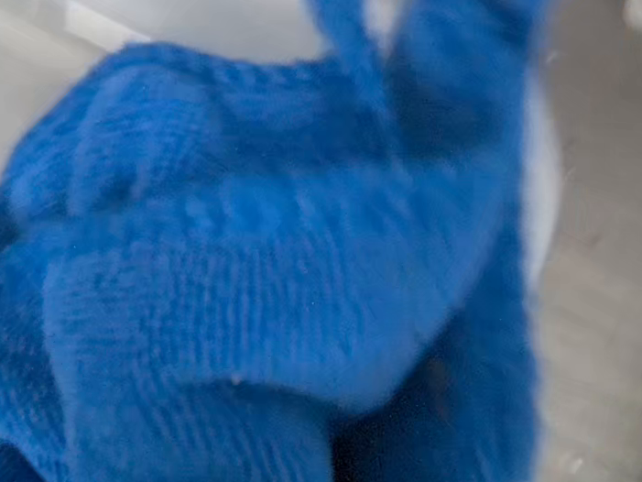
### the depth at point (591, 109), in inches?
Estimated at 7.6in.

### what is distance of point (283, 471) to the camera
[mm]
Approximately 69mm.

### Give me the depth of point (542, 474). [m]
0.210m, roughly.

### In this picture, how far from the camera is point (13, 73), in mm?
The camera is 158mm from point (13, 73).

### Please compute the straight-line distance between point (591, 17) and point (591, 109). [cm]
Close to 2.5cm.

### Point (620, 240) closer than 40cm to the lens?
Yes.

